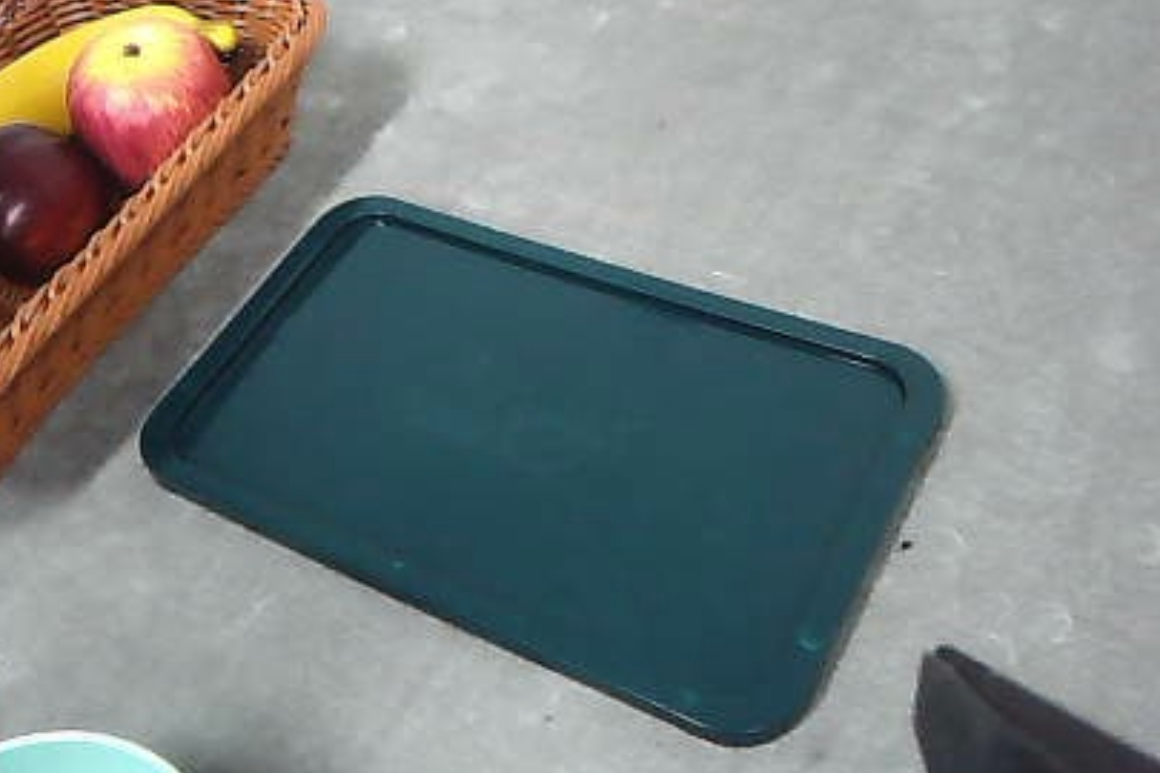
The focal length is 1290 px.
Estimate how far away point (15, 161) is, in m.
0.527
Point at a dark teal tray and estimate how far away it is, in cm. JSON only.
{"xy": [545, 450], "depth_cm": 46.6}
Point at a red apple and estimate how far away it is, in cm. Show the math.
Location: (156, 93)
Edge pixels: (84, 142), (198, 33)
Size in the image = √((198 − 84)² + (142 − 33)²) = 158 px
True size ≈ 6.7 cm
Distance from the camera = focal length × true size / size in the image = 1290 × 6.7 / 158 = 54.7 cm
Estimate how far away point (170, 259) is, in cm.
54.9
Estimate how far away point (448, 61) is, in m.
0.632
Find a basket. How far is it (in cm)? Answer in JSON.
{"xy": [210, 133], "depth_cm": 52.1}
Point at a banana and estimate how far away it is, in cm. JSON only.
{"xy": [15, 98], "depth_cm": 58.1}
